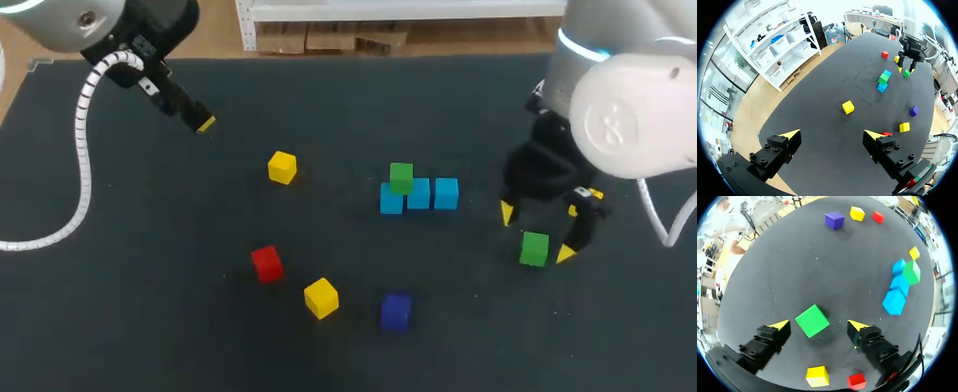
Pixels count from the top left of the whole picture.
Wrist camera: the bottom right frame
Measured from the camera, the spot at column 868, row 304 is 0.126 m away.
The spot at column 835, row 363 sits 0.109 m from the camera.
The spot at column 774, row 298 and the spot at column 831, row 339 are 0.115 m apart.
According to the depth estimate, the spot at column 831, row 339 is 0.118 m from the camera.
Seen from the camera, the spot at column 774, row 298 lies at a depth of 0.132 m.
